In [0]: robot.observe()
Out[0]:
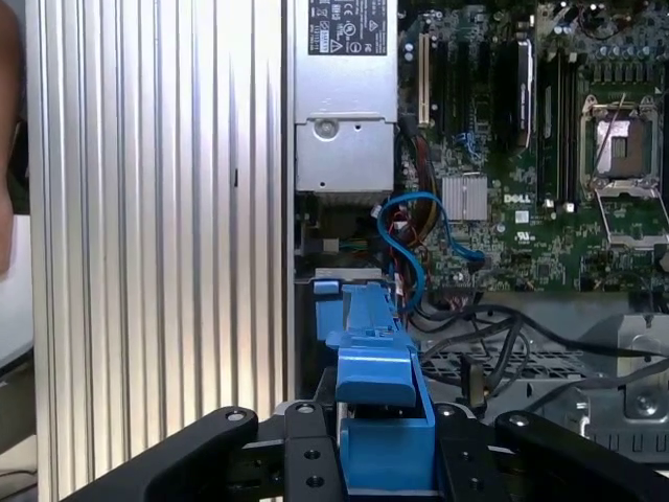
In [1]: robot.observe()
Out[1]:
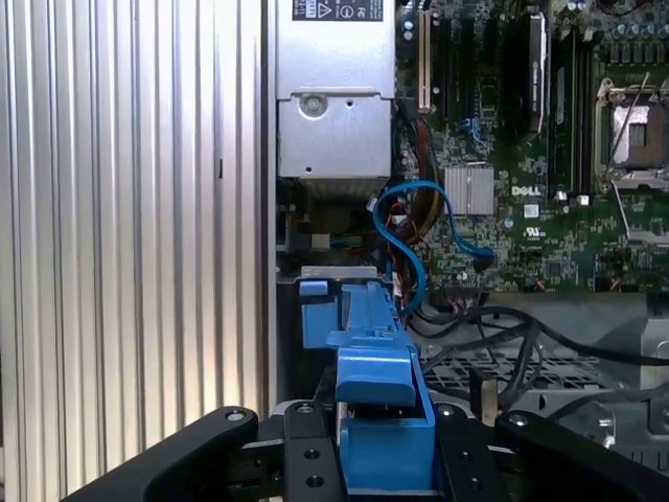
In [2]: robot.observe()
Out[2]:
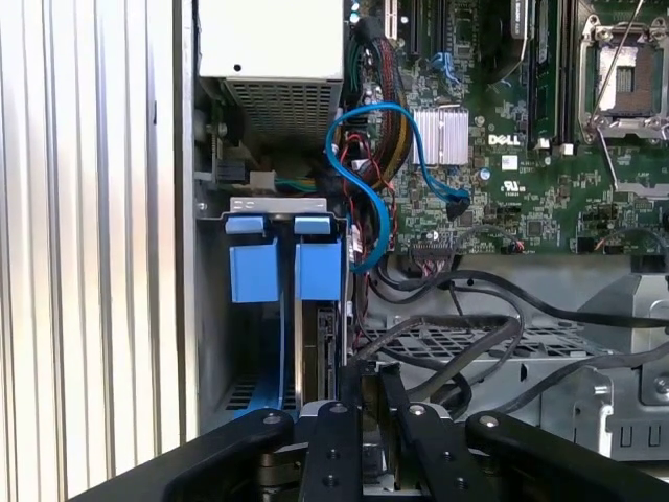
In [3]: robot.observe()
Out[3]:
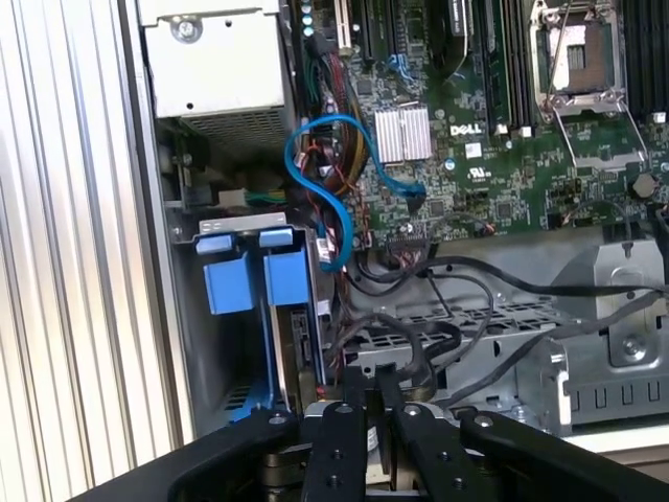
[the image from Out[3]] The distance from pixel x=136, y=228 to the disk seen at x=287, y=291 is 8.4 inches.
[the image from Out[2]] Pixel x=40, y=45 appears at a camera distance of 12.7 inches.
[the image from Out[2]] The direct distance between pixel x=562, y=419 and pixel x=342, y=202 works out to 7.3 inches.
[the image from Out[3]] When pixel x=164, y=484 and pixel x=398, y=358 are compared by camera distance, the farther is pixel x=398, y=358.
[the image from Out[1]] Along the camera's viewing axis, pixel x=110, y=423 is 15.5 inches out.
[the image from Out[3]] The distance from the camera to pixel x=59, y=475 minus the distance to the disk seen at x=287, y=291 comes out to 5.9 inches.
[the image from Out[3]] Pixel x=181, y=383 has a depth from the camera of 8.0 inches.
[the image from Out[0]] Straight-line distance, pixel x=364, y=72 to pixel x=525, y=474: 9.2 inches.
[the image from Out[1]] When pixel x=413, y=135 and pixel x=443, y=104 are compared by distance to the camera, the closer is pixel x=413, y=135.
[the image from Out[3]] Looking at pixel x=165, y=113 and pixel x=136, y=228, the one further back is pixel x=136, y=228.
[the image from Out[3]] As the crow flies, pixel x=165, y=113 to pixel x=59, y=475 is 13.8 inches.
